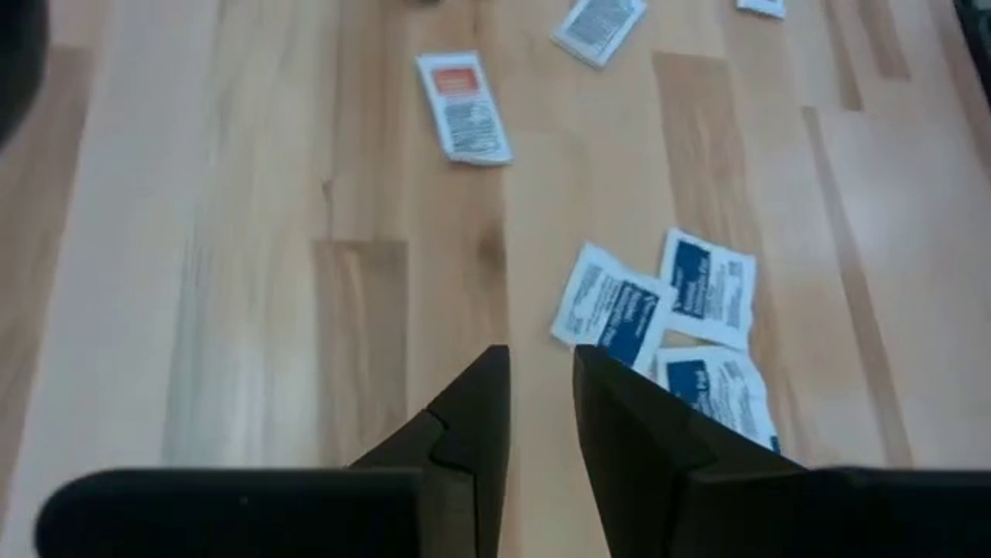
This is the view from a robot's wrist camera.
Question: Check the distance from my fingertips to the white packet at [456, 84].
Options: 17.8 cm | 7.5 cm | 11.6 cm | 27.4 cm
Answer: 17.8 cm

